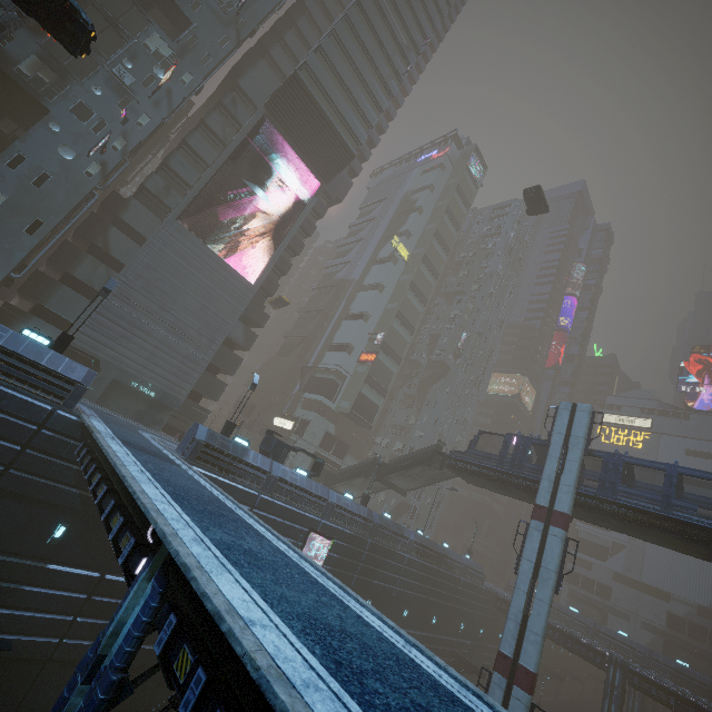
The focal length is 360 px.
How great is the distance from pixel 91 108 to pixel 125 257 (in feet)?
35.2

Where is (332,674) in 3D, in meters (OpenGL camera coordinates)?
(-0.30, -3.96, -4.42)

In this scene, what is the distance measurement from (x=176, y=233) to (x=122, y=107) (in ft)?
33.2

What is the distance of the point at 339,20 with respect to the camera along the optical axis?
3622cm

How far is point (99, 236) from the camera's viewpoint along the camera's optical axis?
28281mm

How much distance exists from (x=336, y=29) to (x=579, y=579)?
98.8 meters

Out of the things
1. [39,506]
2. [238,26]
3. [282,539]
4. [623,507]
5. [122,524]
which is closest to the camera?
[122,524]

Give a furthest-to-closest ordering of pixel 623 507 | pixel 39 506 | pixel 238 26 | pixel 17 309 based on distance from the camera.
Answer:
pixel 238 26 → pixel 17 309 → pixel 623 507 → pixel 39 506

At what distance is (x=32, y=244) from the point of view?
24.6 m

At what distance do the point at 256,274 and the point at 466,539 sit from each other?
67.2m

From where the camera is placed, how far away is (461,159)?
70750mm

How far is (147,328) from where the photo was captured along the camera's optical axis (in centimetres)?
2809

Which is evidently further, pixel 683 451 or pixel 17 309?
pixel 683 451

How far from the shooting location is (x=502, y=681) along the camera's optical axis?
20.7m

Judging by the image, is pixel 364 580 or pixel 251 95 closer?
pixel 364 580

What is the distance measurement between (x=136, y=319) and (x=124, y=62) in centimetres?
2005

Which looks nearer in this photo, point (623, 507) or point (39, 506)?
point (39, 506)

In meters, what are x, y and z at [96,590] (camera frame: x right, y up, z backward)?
(-12.55, -11.32, -17.20)

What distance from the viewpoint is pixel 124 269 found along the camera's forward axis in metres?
26.8

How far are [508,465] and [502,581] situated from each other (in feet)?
205

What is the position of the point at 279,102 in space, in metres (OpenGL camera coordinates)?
(-7.30, 24.26, -34.12)

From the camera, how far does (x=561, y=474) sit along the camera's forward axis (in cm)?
2570

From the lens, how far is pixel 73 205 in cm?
2598
